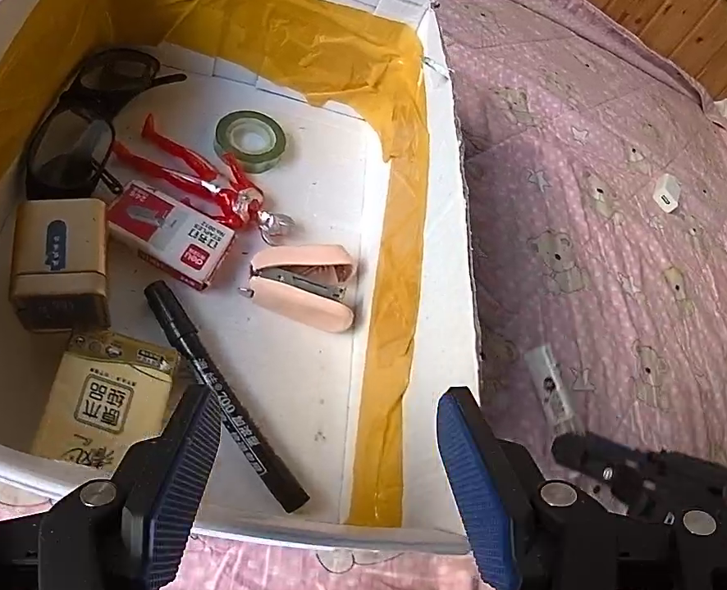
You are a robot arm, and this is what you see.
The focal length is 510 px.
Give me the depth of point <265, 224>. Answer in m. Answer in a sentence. The camera is separated from point <265, 224> by 0.288 m.
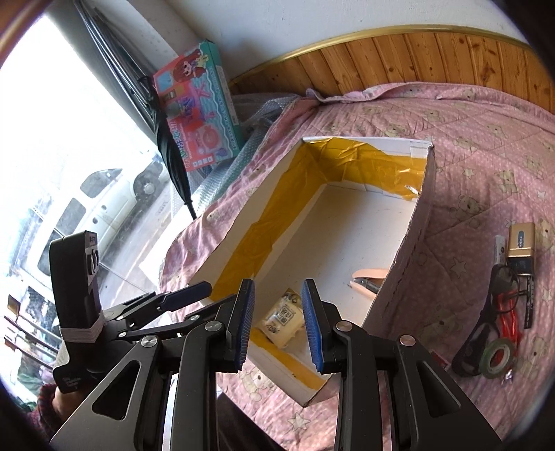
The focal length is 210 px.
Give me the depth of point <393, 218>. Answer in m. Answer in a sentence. The camera is separated from point <393, 218> by 0.303 m.
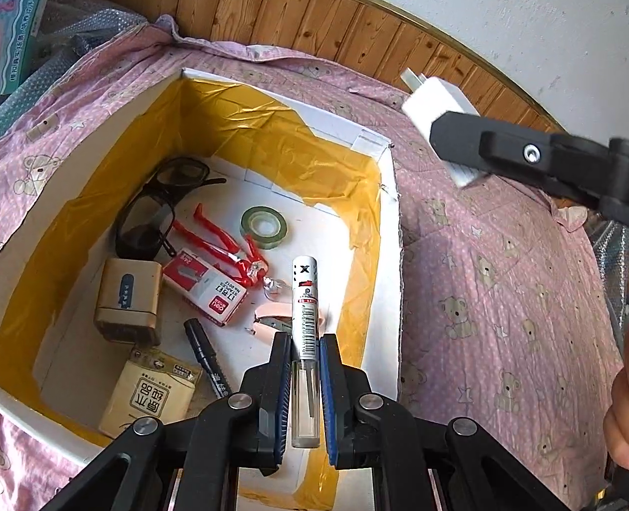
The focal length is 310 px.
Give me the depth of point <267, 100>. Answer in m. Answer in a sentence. The camera is separated from point <267, 100> by 0.262 m.
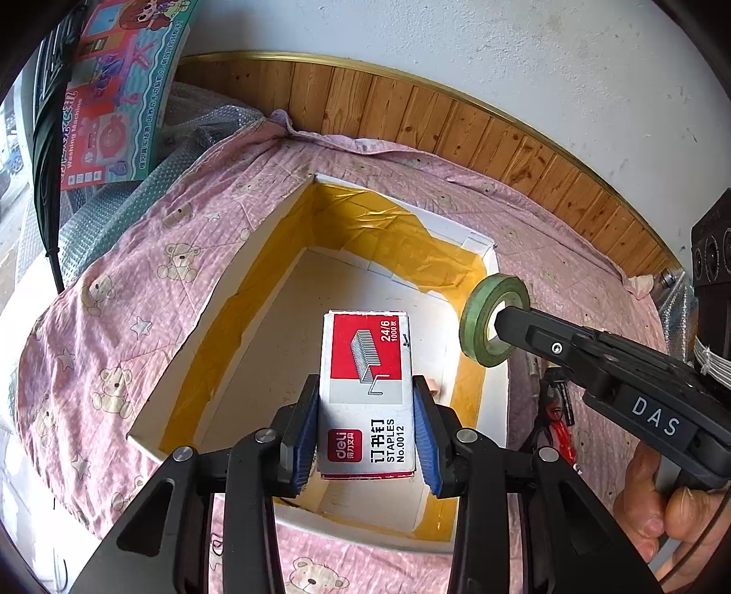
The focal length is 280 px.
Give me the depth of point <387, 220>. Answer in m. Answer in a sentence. The camera is separated from point <387, 220> by 0.311 m.
